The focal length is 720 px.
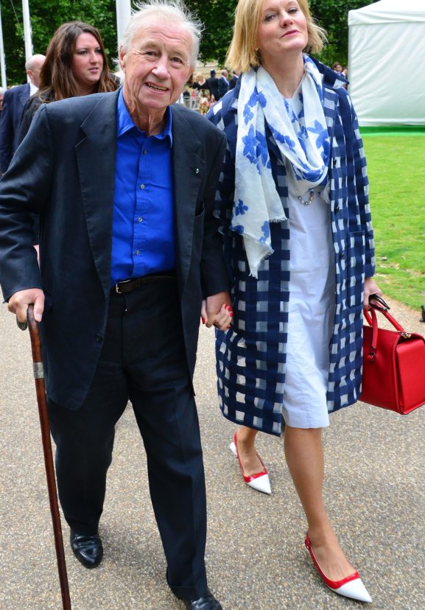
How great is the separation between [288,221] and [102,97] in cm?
77

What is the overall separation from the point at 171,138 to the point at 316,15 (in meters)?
32.3

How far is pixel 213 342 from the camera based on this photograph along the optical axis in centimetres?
547

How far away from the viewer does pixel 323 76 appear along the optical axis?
2.66 m

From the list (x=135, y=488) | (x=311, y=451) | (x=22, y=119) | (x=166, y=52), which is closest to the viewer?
(x=166, y=52)

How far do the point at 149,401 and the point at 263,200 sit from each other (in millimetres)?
793

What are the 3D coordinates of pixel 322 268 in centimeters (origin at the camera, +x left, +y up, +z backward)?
(-40, 13, -262)

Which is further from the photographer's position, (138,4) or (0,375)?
(0,375)

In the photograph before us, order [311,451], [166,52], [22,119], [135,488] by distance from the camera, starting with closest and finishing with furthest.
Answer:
[166,52]
[311,451]
[135,488]
[22,119]

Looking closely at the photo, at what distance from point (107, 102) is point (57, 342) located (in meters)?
0.79

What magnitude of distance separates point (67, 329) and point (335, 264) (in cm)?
98

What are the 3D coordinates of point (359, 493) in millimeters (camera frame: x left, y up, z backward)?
(-661, -844, -3225)

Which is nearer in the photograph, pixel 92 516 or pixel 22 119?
pixel 92 516

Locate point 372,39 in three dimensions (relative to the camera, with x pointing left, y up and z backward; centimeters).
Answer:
(-419, 696, -1866)

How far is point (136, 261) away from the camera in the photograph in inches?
88.8

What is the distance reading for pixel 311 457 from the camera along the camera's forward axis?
2642 millimetres

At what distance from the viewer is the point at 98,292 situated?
88.0 inches

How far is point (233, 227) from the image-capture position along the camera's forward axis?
256 cm

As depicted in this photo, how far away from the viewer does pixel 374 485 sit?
129 inches

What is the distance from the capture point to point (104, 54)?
13.4 ft

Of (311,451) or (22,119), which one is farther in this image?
(22,119)

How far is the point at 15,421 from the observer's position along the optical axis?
4085 mm

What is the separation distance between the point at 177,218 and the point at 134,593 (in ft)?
4.53
